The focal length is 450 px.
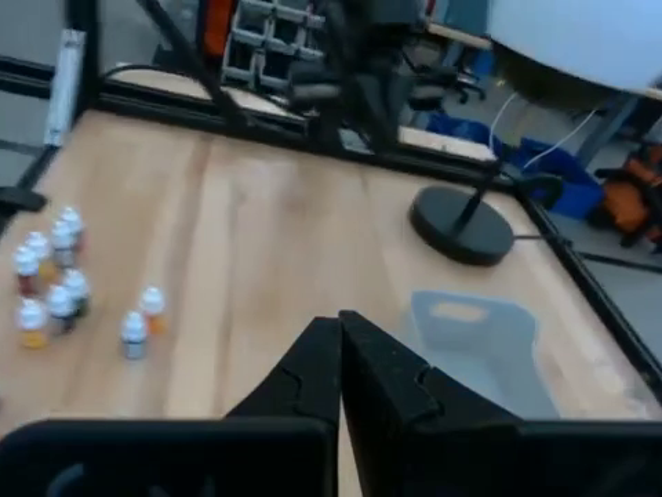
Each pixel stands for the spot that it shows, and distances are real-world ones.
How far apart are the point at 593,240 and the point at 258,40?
2.122 m

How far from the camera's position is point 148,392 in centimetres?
34.9

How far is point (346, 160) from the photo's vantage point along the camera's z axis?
0.734m

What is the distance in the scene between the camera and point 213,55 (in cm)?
235.7

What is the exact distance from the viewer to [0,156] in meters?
1.614

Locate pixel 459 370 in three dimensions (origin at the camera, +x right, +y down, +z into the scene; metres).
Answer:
(0.130, 0.124, 0.466)

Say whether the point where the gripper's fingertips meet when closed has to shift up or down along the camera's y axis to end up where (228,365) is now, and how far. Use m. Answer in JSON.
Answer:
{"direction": "down", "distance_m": 0.085}

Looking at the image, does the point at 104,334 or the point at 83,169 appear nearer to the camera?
the point at 104,334

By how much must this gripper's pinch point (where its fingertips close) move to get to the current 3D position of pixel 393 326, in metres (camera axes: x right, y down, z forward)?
(0.065, 0.065, 0.382)

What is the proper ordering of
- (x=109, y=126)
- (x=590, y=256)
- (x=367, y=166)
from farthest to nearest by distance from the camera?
1. (x=590, y=256)
2. (x=367, y=166)
3. (x=109, y=126)

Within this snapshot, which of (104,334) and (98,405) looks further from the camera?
(104,334)

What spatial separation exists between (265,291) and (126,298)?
5.45 inches

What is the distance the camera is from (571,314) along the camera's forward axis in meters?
0.608

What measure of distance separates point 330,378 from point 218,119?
66.1 centimetres

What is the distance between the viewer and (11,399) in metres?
0.310

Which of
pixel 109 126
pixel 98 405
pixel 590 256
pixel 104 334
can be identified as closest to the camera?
pixel 98 405

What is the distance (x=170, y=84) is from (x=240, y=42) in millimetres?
1567

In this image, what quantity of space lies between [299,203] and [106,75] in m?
0.373

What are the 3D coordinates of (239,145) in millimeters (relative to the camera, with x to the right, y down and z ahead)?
(-140, -156, 670)

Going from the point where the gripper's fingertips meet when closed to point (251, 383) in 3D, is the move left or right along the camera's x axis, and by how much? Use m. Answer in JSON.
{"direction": "left", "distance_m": 0.071}

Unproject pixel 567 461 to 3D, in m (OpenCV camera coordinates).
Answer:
(0.019, 0.017, 0.038)

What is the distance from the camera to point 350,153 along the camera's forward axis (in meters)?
0.728

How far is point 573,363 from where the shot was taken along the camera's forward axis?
0.538m

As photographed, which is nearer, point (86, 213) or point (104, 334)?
point (104, 334)

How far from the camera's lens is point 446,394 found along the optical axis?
0.067 m

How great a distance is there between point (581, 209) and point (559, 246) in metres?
2.345

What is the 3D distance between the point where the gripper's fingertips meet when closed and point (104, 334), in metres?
0.335
